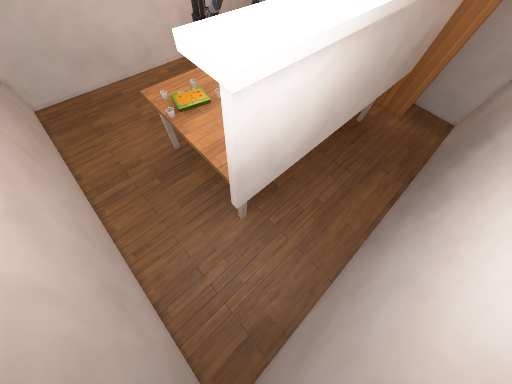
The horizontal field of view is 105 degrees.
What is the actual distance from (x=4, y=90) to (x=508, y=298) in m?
4.020

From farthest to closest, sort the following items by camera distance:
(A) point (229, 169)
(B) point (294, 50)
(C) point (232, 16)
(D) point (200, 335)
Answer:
(D) point (200, 335) → (A) point (229, 169) → (C) point (232, 16) → (B) point (294, 50)

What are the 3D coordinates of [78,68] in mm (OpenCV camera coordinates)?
(-2373, -1651, 2634)

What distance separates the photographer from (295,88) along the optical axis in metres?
0.820

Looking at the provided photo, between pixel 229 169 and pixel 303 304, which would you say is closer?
pixel 229 169

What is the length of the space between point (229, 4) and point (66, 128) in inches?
128.30

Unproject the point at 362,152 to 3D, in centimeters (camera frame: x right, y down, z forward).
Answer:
(142.6, -52.9, 263.7)

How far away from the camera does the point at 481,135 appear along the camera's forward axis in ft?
5.481

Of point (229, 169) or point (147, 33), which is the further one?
point (147, 33)

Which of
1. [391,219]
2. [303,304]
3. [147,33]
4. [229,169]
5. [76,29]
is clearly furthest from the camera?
[147,33]

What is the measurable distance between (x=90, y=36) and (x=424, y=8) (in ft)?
11.532

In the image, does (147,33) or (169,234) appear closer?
(169,234)

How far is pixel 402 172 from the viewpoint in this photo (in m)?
2.514

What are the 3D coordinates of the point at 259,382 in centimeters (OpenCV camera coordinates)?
(2.4, 133.4, 137.9)

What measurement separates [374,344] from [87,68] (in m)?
4.071

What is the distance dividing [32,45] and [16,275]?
2.973 metres

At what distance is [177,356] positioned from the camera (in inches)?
55.84

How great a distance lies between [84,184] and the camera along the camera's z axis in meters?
2.149

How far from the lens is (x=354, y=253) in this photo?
77.52 inches

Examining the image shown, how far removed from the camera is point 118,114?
269.2cm

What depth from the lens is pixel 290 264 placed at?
1.879 metres

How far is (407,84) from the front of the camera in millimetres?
2701

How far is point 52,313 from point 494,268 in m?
1.546
